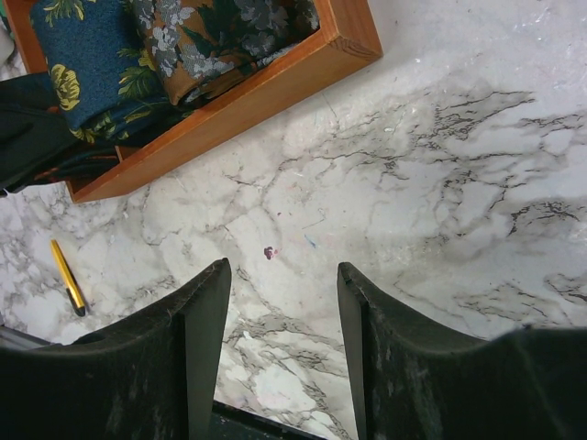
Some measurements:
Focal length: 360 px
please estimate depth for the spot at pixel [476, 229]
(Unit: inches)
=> 6.7 in
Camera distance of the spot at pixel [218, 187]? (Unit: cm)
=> 26.2 cm
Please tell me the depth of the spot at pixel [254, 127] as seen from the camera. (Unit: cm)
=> 23.2 cm
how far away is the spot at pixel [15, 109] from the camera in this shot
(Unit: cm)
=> 23.4 cm
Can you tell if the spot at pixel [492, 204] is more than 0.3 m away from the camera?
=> no
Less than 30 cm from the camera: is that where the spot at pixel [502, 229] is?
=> yes
